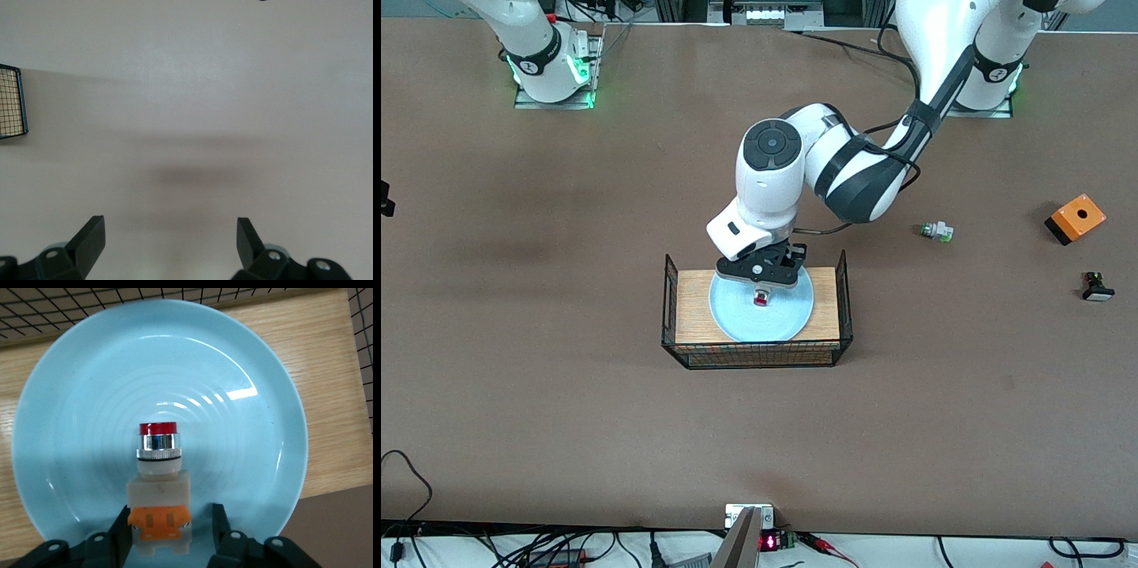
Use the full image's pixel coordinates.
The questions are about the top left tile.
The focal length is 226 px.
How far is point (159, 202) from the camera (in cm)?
59.0
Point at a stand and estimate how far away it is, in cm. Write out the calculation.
Position in the image: (10, 102)
Edges: (14, 67), (14, 136)
Size in pixels = 136 - 67 = 69 px
Real size: about 16.2 cm
Depth = focal length * real size / size in pixels = 226 * 16.2 / 69 = 53.1 cm
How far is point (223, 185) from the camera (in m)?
0.58
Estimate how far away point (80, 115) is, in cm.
55.1
